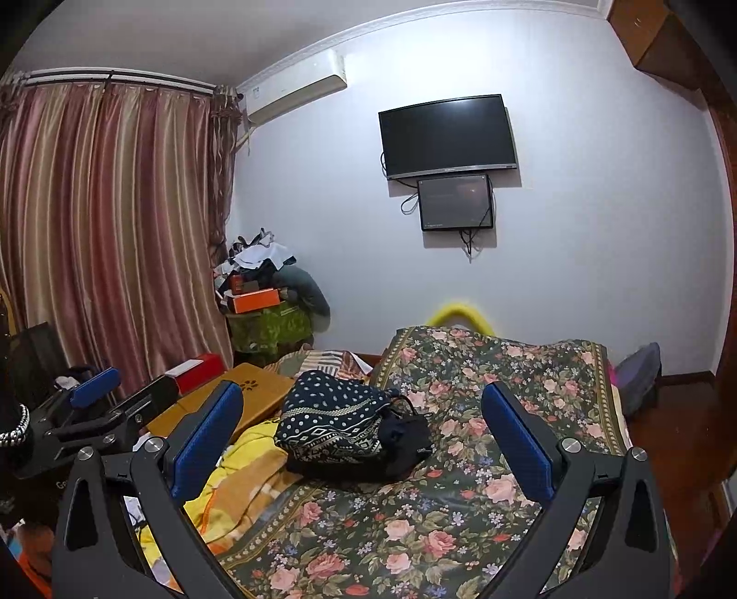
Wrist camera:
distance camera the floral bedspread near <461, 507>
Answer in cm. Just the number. 34.7
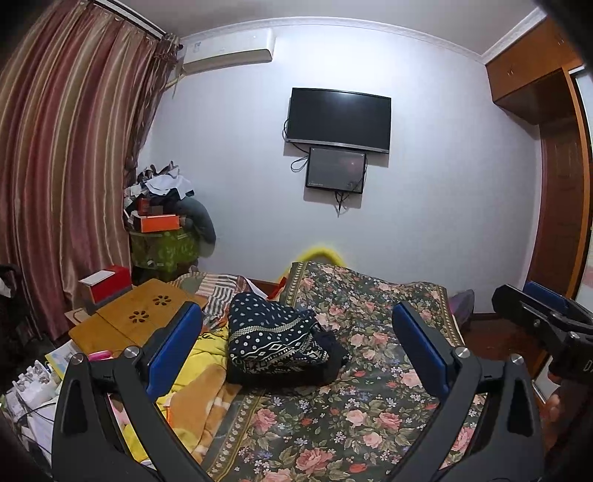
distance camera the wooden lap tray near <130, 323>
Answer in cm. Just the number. 58.2
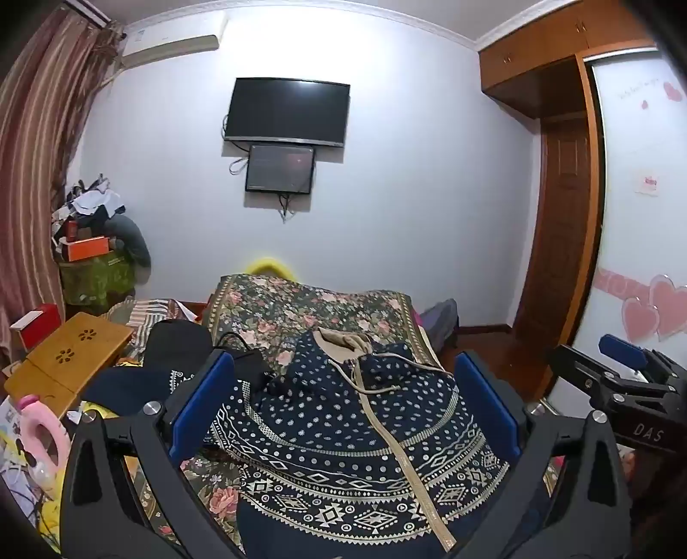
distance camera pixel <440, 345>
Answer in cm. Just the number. 161.6
